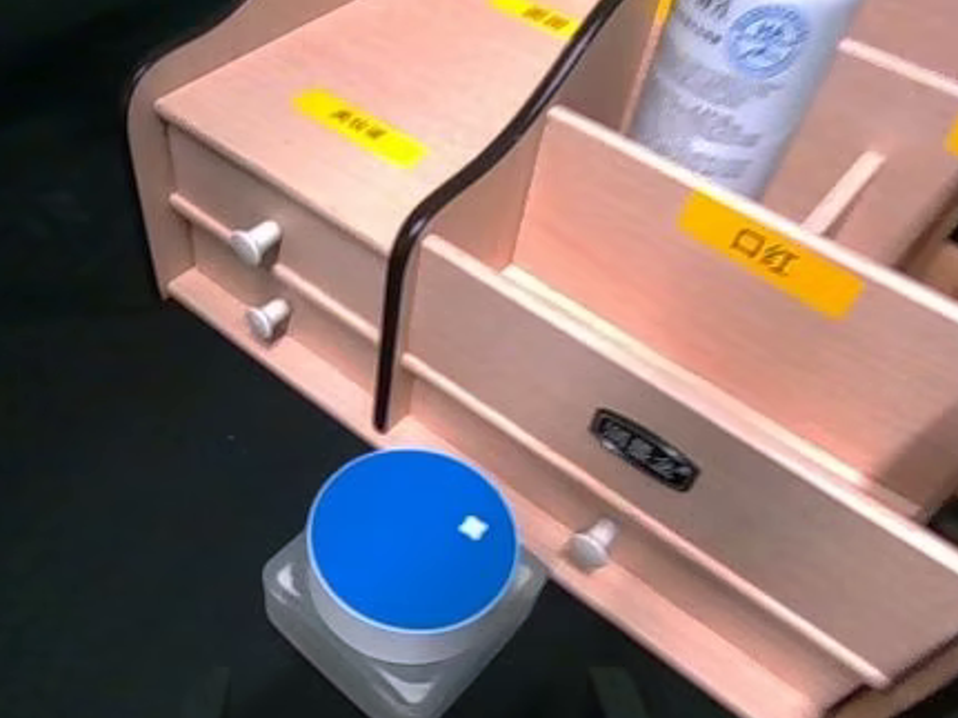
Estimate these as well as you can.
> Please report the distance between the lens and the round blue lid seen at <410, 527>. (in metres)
~0.222 metres
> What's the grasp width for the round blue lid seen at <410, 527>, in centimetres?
~5.2 centimetres
